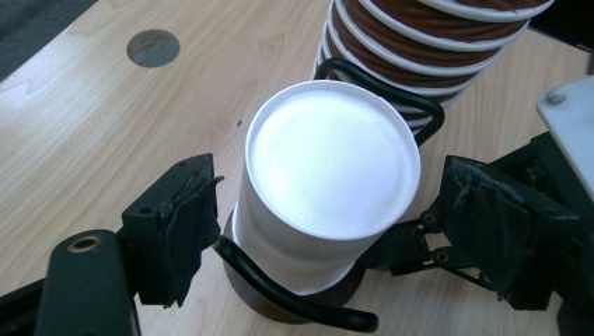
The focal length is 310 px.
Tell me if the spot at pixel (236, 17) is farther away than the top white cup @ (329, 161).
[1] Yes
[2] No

1

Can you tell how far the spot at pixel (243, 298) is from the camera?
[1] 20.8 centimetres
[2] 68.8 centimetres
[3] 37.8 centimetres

1

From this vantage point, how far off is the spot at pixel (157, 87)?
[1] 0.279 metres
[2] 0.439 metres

1

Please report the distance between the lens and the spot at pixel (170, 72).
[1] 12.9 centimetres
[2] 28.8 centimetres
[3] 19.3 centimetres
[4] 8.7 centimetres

2

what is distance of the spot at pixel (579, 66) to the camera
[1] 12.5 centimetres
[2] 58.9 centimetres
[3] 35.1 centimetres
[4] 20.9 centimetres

3

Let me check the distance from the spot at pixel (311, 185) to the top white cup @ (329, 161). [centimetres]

1.0 centimetres

